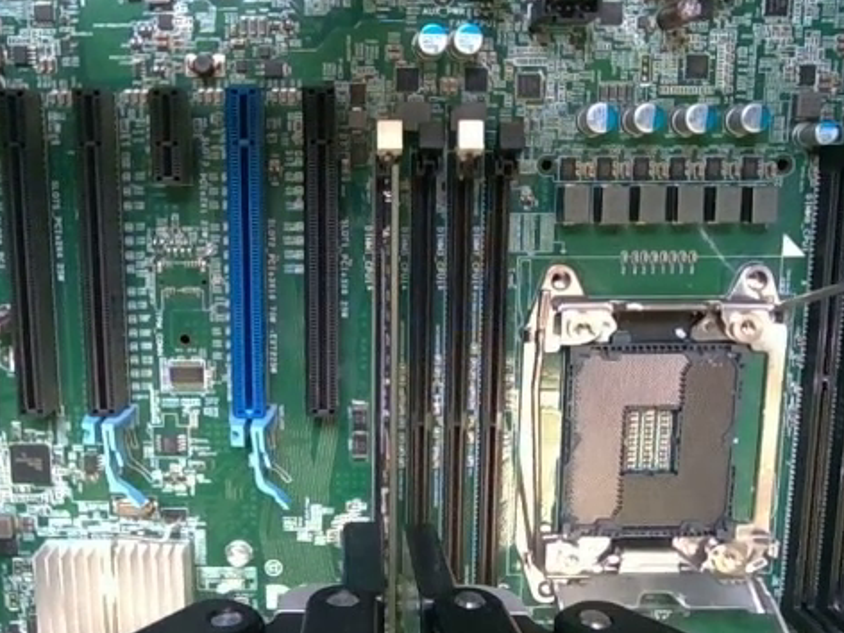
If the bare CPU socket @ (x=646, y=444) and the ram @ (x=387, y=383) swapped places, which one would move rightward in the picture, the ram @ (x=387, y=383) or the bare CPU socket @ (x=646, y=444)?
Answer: the ram
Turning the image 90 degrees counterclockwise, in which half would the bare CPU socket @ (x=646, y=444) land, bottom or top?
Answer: top
